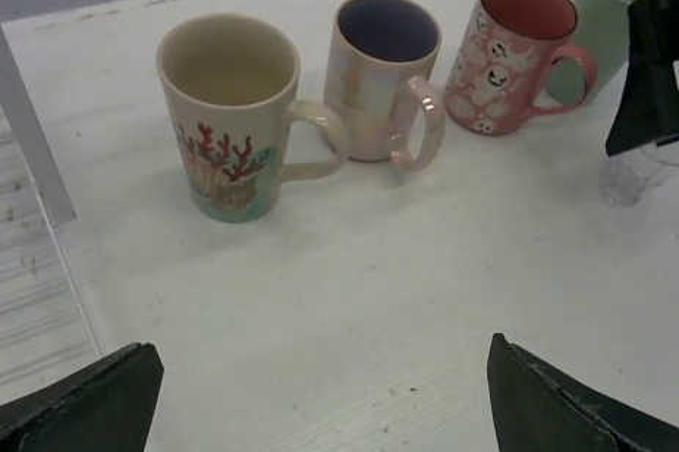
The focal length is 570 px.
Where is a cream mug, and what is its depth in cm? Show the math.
Location: (228, 66)
Opposite edges: (185, 22), (280, 182)
Size in the image = √((280 − 185)² + (182 − 22)²) = 186 px
Real size ≈ 12.9 cm
Depth = focal length × real size / size in the image = 570 × 12.9 / 186 = 39.5 cm
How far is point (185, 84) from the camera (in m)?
0.392
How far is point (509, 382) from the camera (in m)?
0.128
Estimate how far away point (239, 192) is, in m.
0.433
